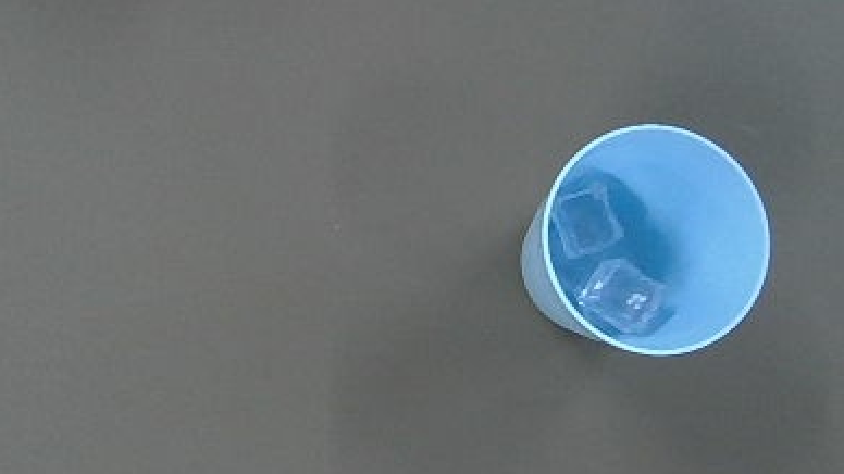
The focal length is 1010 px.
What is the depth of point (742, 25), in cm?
43.3
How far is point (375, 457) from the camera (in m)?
0.400
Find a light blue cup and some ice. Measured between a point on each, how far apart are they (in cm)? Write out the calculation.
Light blue cup: at (703, 220), depth ≈ 36.8 cm
Ice: at (588, 229), depth ≈ 38.5 cm
Offset in the image plane ≈ 3.8 cm
Depth offset = 38.5 - 36.8 = 1.7 cm
Distance = sqrt(offset in the image plane^2 + depth offset^2) = sqrt(3.8^2 + 1.7^2) = 4.2 cm
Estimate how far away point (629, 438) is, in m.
0.407
